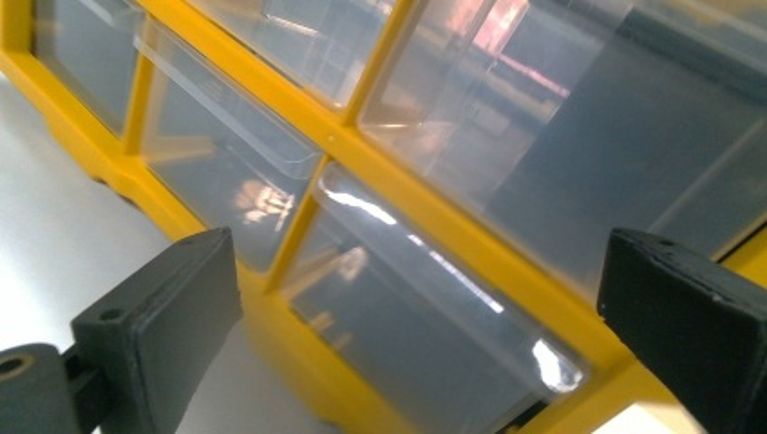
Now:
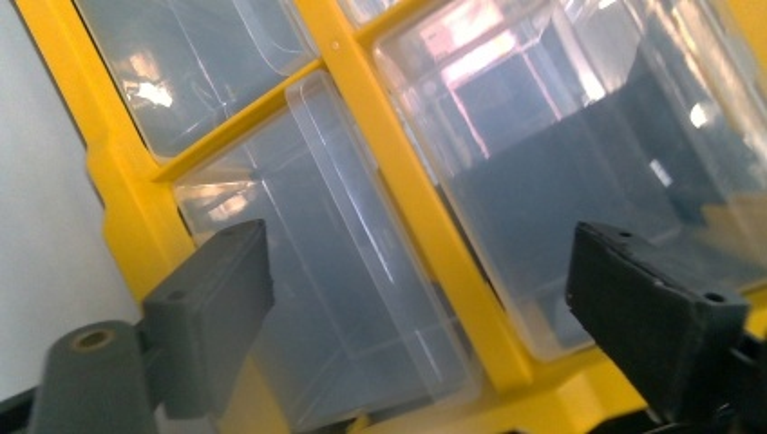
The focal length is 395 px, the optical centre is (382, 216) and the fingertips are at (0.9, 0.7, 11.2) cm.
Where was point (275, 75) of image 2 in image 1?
[301, 181]
